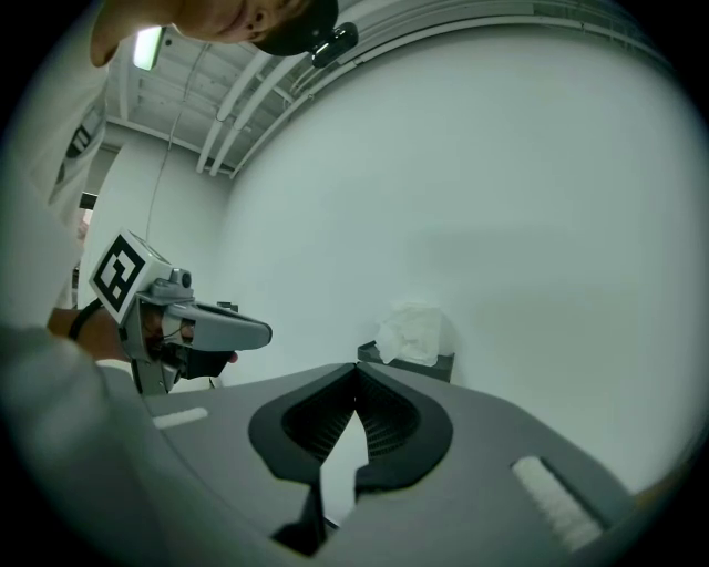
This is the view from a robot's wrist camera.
Q1. Can you tell how far the spot at pixel [223, 202] is from the camera?
A1. 179.5 cm

Q2. How far back from the lens is the spot at pixel [245, 206]?
A2. 116.4 cm

Q3. From the spot at pixel [263, 140], how far is the spot at pixel [223, 202]?
A3. 111.6 cm

Q4. Which one is deeper in the image, the spot at pixel [469, 301] or the spot at pixel [314, 232]?
A4. The spot at pixel [314, 232]

Q5. How much deeper does the spot at pixel [208, 296] sit in the image than the spot at pixel [310, 255]?
A5. 101.7 cm

